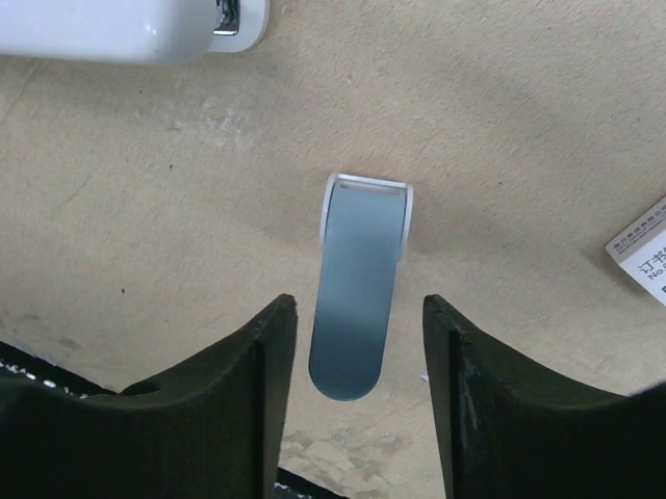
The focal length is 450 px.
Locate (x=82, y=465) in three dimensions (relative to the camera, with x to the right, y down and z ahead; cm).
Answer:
(-2.3, 2.0, 4.2)

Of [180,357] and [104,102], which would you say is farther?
[180,357]

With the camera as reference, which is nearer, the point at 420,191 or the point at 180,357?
the point at 420,191

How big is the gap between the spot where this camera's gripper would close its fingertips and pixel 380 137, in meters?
0.055

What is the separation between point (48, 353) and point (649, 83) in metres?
0.265

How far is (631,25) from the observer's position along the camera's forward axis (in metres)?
0.124

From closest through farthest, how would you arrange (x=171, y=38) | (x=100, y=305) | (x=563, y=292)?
(x=171, y=38), (x=563, y=292), (x=100, y=305)

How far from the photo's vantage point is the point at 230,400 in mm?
75

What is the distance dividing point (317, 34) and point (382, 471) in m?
0.202

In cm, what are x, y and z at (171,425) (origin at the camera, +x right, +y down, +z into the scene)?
(-1.8, 2.0, 5.3)

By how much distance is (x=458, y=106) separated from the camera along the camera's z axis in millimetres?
142

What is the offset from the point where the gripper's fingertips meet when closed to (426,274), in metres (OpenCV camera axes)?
(0.027, -0.008, 0.022)

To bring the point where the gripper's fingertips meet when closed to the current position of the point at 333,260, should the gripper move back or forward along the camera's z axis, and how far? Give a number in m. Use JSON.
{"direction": "back", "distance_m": 0.019}

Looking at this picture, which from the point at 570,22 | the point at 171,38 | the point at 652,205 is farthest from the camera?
the point at 652,205

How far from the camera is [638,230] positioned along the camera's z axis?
144 mm

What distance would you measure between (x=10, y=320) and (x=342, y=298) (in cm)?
17.0

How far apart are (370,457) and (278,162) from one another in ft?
0.508

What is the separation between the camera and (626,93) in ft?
0.433

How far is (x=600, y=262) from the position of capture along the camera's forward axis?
0.159m

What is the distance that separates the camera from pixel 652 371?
0.177m

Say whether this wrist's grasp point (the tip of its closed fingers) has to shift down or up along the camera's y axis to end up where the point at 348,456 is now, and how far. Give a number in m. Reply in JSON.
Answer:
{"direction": "down", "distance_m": 0.087}

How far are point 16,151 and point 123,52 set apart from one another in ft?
0.340

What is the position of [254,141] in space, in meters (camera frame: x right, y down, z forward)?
(-0.026, -0.037, 0.157)

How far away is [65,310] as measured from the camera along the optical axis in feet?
0.672

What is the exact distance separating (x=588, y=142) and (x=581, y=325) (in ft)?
0.243

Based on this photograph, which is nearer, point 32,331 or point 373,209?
point 373,209

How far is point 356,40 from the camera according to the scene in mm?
137
